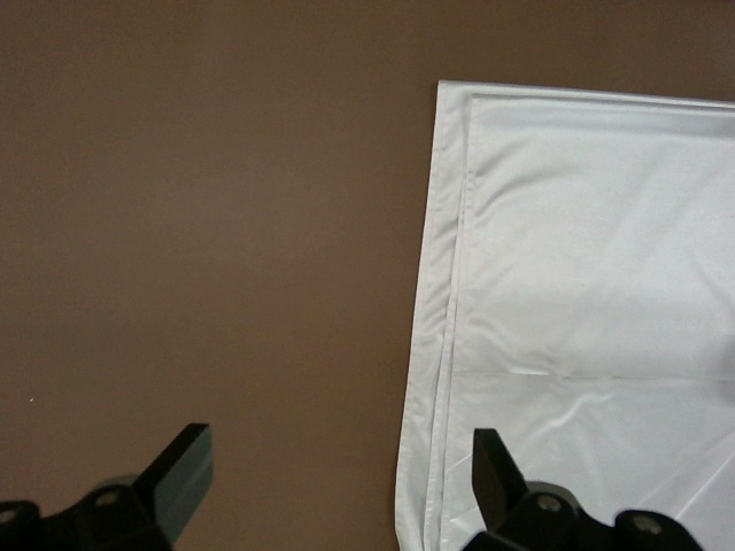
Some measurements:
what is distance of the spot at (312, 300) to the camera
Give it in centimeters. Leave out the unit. 58.9
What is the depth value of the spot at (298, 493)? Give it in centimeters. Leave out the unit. 61.0
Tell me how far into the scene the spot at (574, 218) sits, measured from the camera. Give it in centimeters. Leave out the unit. 57.0
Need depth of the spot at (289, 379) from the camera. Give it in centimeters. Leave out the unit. 59.8
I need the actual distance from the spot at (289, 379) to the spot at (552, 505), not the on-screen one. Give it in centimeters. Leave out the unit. 52.4
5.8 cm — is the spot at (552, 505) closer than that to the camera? no
